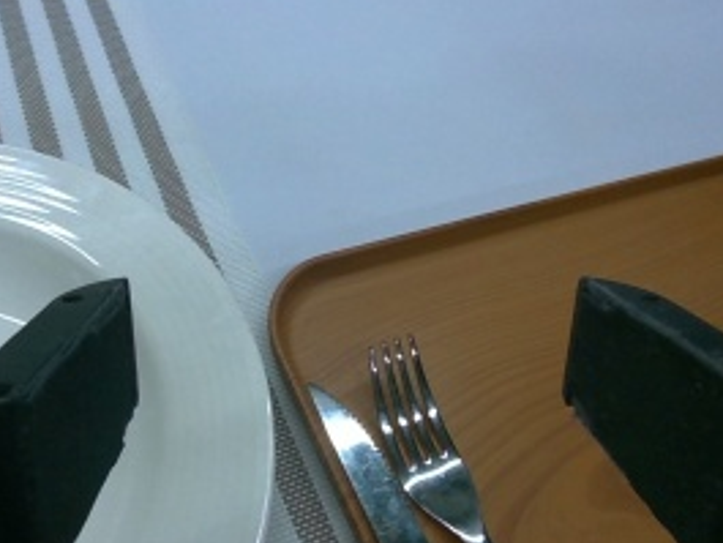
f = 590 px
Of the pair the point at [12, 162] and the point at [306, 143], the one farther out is the point at [306, 143].
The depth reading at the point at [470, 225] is 10.5 inches.
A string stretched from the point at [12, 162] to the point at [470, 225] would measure 7.3 inches.
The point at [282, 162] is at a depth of 10.8 inches.
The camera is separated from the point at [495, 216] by 10.8 inches.
